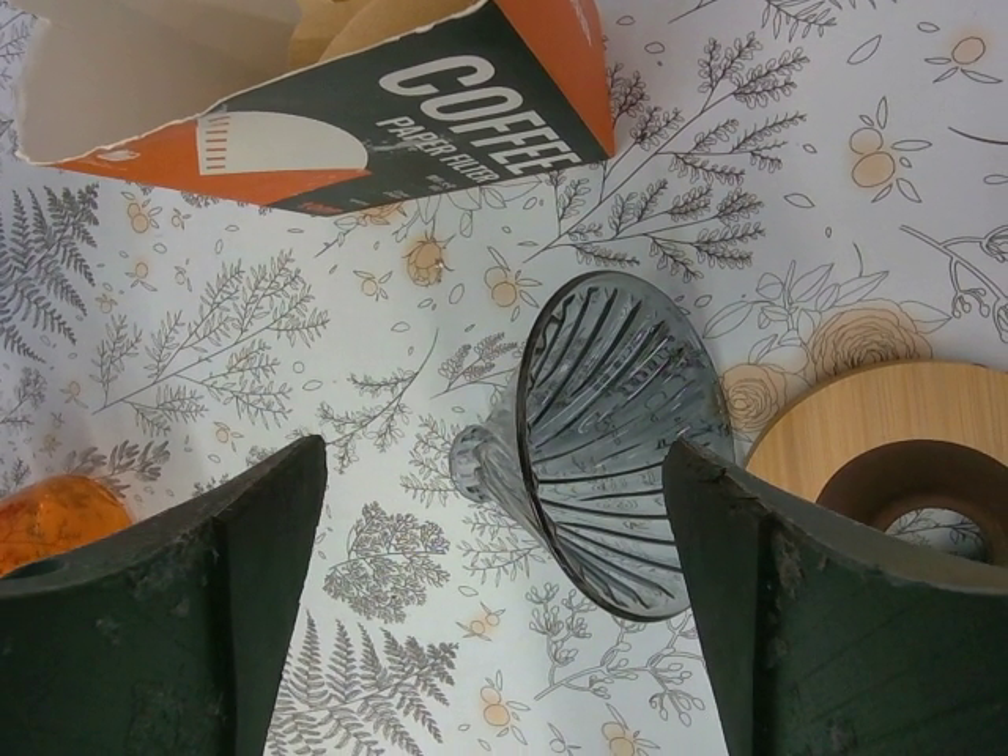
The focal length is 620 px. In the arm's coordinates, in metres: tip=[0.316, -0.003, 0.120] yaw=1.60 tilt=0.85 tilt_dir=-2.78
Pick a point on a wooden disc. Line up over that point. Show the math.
Wooden disc: at (939, 405)
Spot straight below the gripper: (575, 404)
Error right in the picture ≈ 0.120 m
Error up in the picture ≈ 0.003 m
Picture right, in the arm's axes = (cos(yaw), sin(yaw)) = (cos(1.60), sin(1.60)) = (-0.029, 1.000)
Picture up, in the arm's axes = (-sin(yaw), cos(yaw)) = (-1.000, -0.029)
Move = error right · picture right + error up · picture up = 0.120 · (-0.029, 1.000) + 0.003 · (-1.000, -0.029) = (-0.006, 0.120) m
Goal = tip + move = (0.316, -0.003) + (-0.006, 0.120) = (0.310, 0.117) m
Length of the move = √((-0.006)² + 0.120²) = 0.120 m
Already lined up (within 0.02 m)? 0.120 ≥ 0.02, so no
